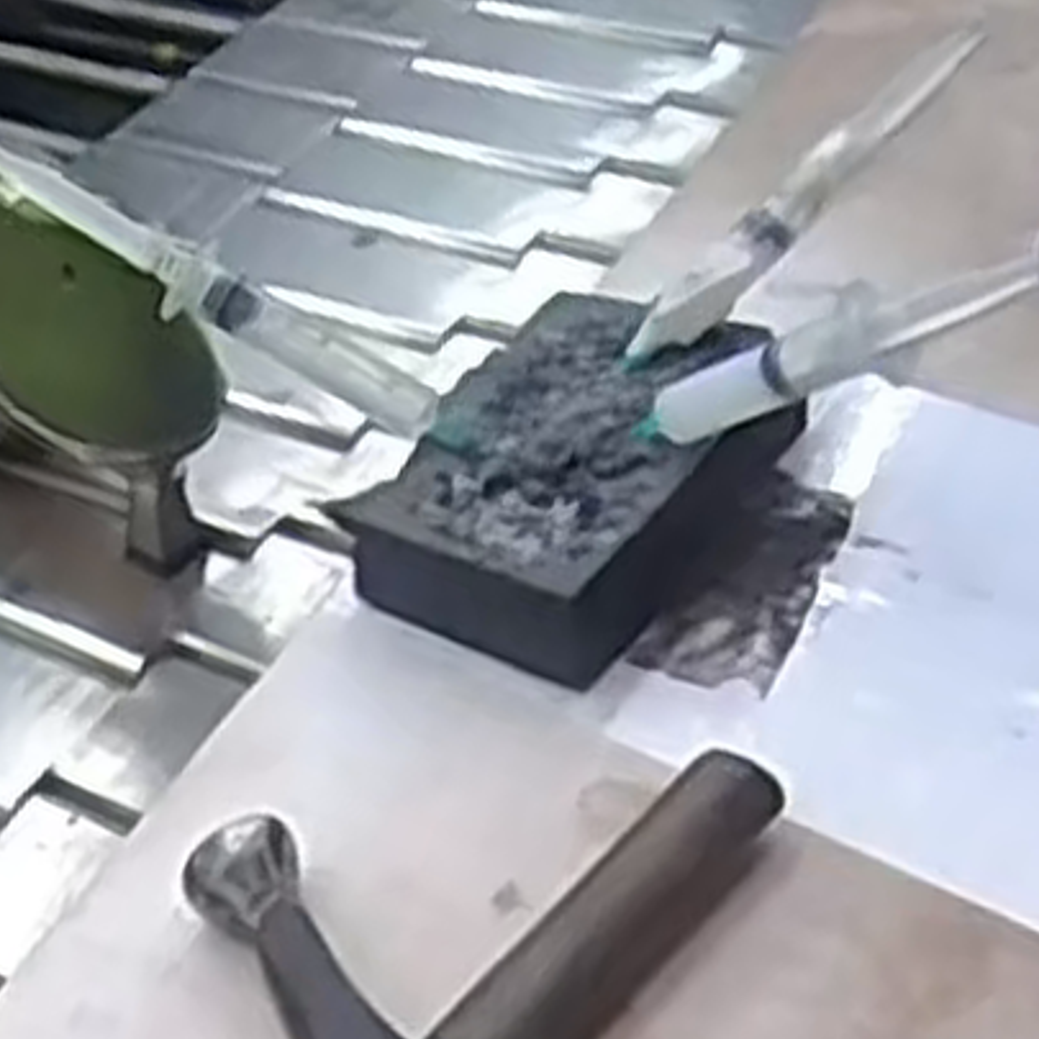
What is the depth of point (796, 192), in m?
0.580
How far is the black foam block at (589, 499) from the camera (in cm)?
57.3
